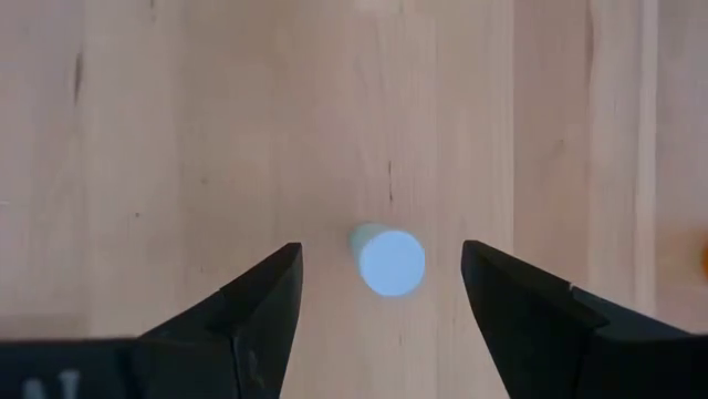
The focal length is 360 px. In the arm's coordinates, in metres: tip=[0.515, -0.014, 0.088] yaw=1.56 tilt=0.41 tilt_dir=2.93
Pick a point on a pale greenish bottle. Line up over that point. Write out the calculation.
Pale greenish bottle: at (386, 258)
Spot straight below the gripper: (374, 249)
Offset right in the picture ≈ 0.005 m
Offset up in the picture ≈ -0.004 m
Picture right, in the arm's axes = (cos(yaw), sin(yaw)) = (cos(1.56), sin(1.56)) = (0.011, 1.000)
Picture up, in the arm's axes = (-sin(yaw), cos(yaw)) = (-1.000, 0.011)
Move = offset right × picture right + offset up × picture up = 0.005 × (0.011, 1.000) + (-0.004) × (-1.000, 0.011) = (0.004, 0.005) m
Goal = tip + move = (0.515, -0.014) + (0.004, 0.005) = (0.519, -0.009) m
Length of the move = √(0.004² + 0.005²) = 0.006 m
Lined up already (within 0.02 m)? 0.006 < 0.02, so yes
